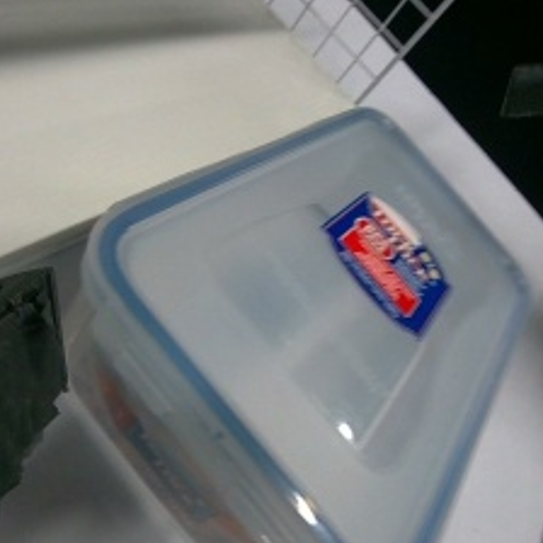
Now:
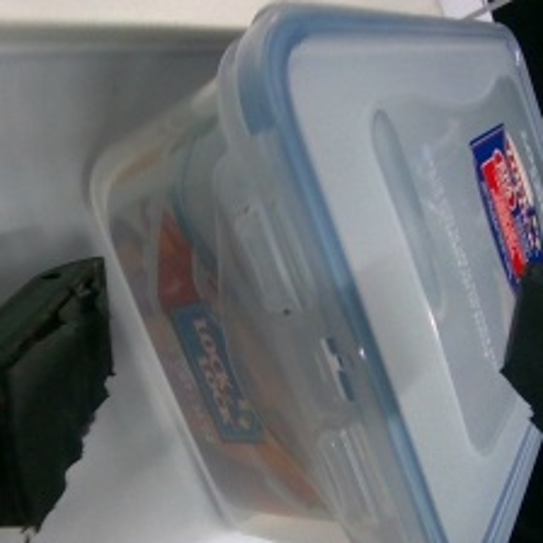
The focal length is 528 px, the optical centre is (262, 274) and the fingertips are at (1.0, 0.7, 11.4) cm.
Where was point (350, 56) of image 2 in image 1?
[177, 217]
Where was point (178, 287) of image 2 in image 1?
[122, 414]
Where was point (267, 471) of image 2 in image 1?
[233, 537]
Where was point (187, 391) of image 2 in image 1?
[160, 490]
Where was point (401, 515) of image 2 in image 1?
[299, 541]
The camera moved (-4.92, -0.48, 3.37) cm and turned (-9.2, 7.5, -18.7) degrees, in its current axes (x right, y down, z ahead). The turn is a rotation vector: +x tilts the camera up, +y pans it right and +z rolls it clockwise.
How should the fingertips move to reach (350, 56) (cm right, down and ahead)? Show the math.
Same point in image 1: (177, 217)
Lens distortion: small
Corrected for the turn = (177, 217) rotated by (9.2, -7.5, 18.7) degrees = (140, 90)
Parallax in x = 140 - 350 = -210 px
Pixels from centre = 140 - 262 = -122 px
Depth = (focal length * move right - pixels from centre * move ahead) / parallax = (528 * (-4.92) - (-122) * 3.37) / (-210) = (-2597.76 - (-411.14)) / (-210) = -2186.62 / (-210) = 10.4 cm
Right of the camera = (x - centre x) * depth / focal length = (350 - 262) * 10.4 / 528 = 1.7 cm
Down from the camera = (y - centre y) * depth / focal length = (56 - 274) * 10.4 / 528 = -4.3 cm
Offset = (right, down, depth) - fingertips = (1.7, -4.3, 10.4) - (1.0, 0.7, 11.4) = (0.7, -5.0, -1.0) cm
Would closing now pinch that exact spot? no
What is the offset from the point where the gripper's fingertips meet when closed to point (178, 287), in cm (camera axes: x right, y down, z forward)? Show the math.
Same point in image 1: (122, 414)
Lens distortion: small
Corrected for the turn = (122, 414) rotated by (9.2, -7.5, 18.7) degrees = (25, 268)
Parallax in x = 25 - 178 = -153 px
Pixels from centre = 25 - 262 = -237 px
Depth = (focal length * move right - pixels from centre * move ahead) / parallax = (528 * (-4.92) - (-237) * 3.37) / (-153) = (-2597.76 - (-798.69)) / (-153) = -1799.07 / (-153) = 11.8 cm
Right of the camera = (x - centre x) * depth / focal length = (178 - 262) * 11.8 / 528 = -1.9 cm
Down from the camera = (y - centre y) * depth / focal length = (287 - 274) * 11.8 / 528 = 0.3 cm
Offset = (right, down, depth) - fingertips = (-1.9, 0.3, 11.8) - (1.0, 0.7, 11.4) = (-2.9, -0.4, 0.4) cm
Would closing now pinch that exact spot? maybe
